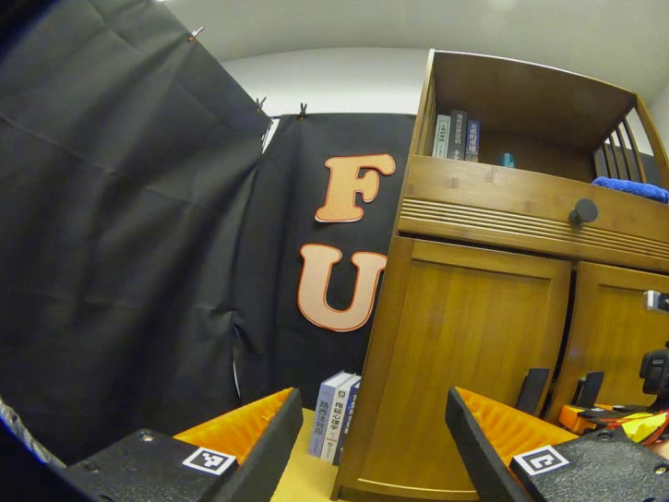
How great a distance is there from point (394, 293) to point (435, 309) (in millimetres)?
57

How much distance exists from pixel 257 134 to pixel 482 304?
1.09 metres

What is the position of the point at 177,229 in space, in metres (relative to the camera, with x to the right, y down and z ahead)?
(-0.448, -0.066, 0.753)

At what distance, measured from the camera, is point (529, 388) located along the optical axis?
0.28 metres

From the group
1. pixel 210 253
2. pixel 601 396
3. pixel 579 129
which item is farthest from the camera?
pixel 210 253

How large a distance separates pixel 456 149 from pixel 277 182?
686 millimetres

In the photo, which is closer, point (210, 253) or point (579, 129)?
point (579, 129)

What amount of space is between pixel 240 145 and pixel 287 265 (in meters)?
0.53

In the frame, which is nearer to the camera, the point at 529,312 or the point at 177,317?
the point at 529,312

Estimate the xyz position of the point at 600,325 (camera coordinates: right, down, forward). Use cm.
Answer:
(36.2, 12.3, 27.3)

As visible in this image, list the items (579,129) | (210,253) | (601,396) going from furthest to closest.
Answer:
(210,253), (579,129), (601,396)

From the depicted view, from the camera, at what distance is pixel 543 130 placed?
621 mm

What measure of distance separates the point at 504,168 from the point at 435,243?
0.17 m

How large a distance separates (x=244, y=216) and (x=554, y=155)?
1.04 meters

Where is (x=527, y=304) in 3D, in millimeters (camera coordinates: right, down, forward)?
(246, 80, 317)

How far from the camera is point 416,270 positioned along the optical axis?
0.36 meters

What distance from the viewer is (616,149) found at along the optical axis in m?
0.48

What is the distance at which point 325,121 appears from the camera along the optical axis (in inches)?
44.29

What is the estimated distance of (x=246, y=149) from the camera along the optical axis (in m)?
1.02

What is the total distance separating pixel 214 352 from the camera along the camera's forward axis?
846 millimetres

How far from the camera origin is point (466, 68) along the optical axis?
0.53 m

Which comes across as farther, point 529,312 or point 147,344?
point 147,344

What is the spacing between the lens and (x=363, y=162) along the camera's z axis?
1021mm
